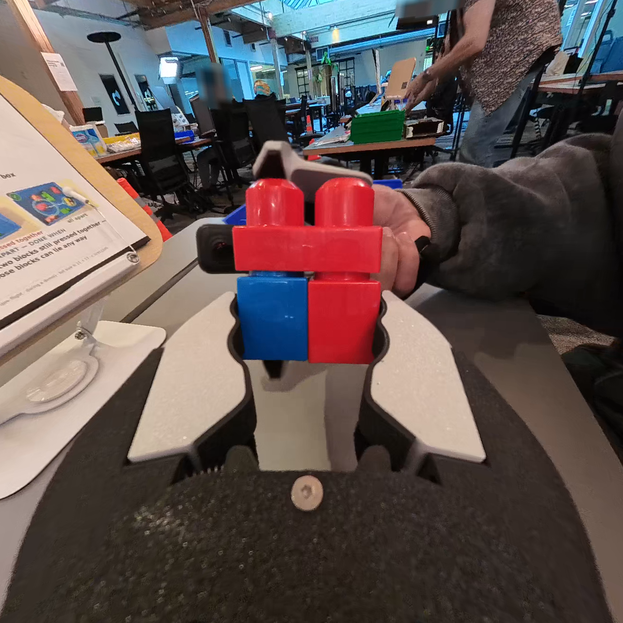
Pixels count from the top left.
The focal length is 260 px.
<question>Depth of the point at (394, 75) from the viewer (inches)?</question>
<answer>81 inches.</answer>
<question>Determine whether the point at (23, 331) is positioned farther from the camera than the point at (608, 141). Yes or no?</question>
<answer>No.</answer>
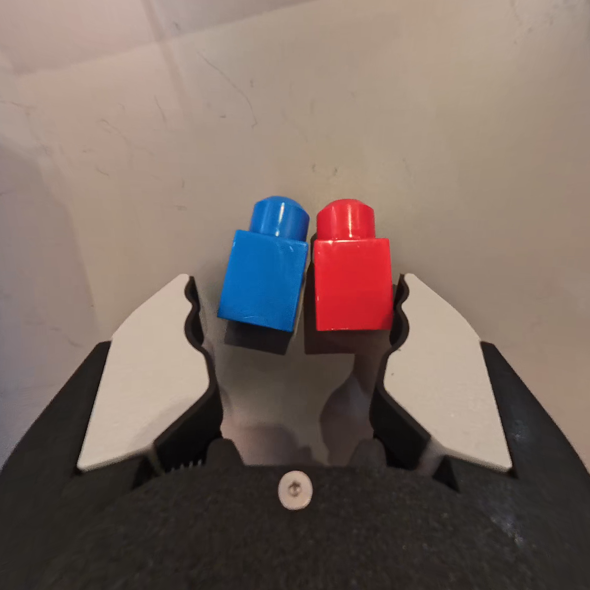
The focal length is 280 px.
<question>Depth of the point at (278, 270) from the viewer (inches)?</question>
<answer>5 inches.</answer>
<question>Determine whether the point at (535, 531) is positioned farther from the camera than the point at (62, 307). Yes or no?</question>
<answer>No.</answer>
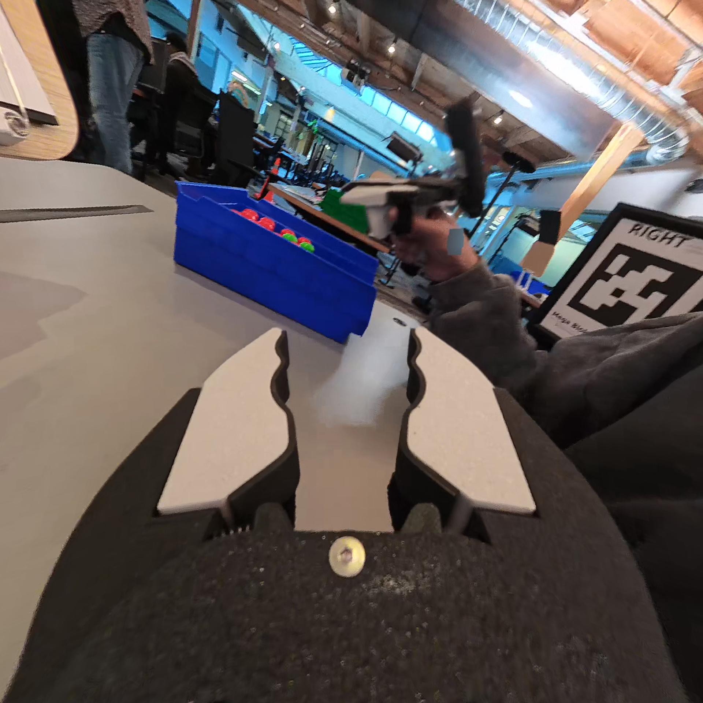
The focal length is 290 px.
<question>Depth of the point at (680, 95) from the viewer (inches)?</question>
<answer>106 inches.</answer>
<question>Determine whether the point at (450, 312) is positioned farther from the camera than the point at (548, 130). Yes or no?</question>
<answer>No.</answer>
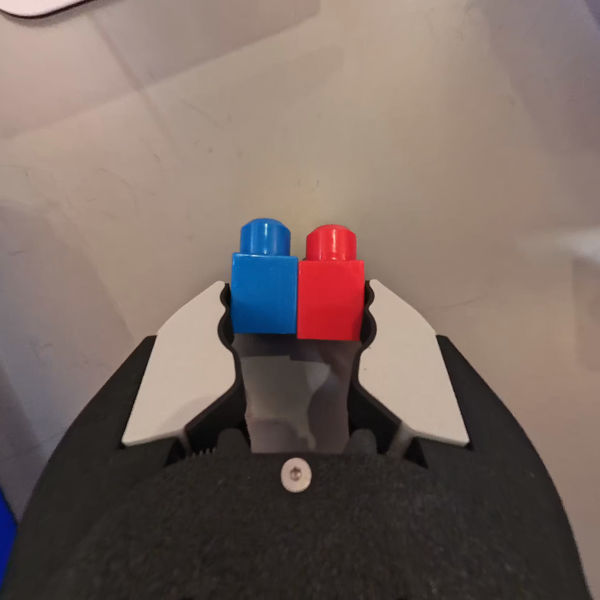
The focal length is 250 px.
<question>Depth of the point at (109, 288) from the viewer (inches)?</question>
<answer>6 inches.</answer>
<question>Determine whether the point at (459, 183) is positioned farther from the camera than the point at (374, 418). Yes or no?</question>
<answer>Yes.</answer>
